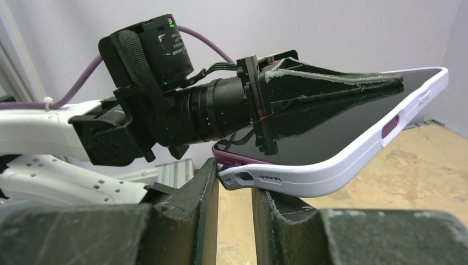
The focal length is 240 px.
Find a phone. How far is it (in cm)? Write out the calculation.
Location: (303, 137)
Endpoints: (223, 176), (415, 115)
Size in the image = sqrt((415 - 223)^2 + (176 - 115)^2) = 201 px
Physical size: about 9.5 cm
Distance from the camera = focal length * physical size / size in the image = 240 * 9.5 / 201 = 11.3 cm
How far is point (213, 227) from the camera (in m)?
0.105
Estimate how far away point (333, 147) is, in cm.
9.2
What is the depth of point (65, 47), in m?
0.522
